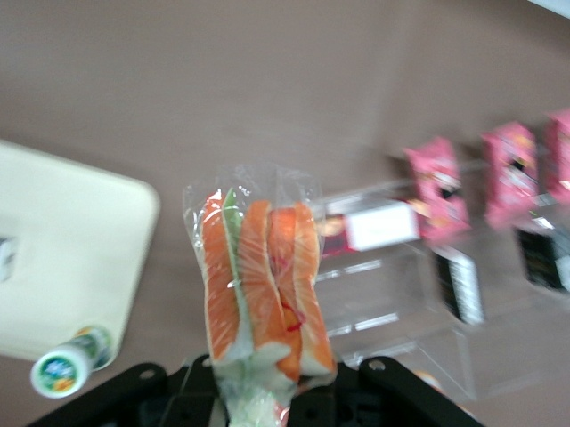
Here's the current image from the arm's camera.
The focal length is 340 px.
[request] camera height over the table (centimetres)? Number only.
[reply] 49.2
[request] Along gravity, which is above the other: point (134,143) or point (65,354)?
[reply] point (65,354)
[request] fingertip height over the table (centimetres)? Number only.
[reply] 33.9
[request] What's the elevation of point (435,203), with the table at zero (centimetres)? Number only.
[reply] 6.7
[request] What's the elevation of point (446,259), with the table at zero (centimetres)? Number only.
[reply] 13.1
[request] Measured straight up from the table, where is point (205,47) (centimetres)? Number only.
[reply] 0.0
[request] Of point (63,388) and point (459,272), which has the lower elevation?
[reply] point (63,388)
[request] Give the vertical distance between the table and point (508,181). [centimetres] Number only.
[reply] 6.8
